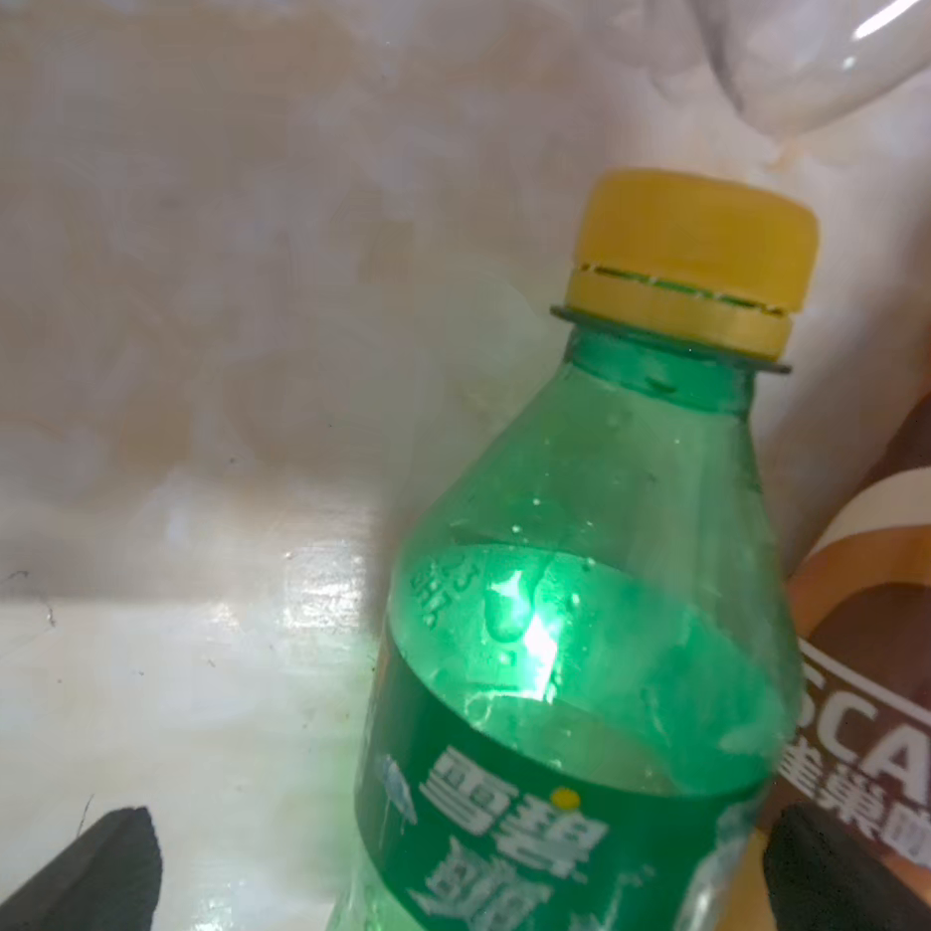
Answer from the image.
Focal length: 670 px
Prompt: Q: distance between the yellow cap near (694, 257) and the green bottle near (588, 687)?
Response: Best guess: 51 millimetres.

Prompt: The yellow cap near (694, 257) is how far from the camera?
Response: I'd say 82 millimetres.

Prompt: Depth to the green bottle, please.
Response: Its depth is about 80 millimetres.

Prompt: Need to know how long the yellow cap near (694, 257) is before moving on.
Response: Somewhere around 29 millimetres.

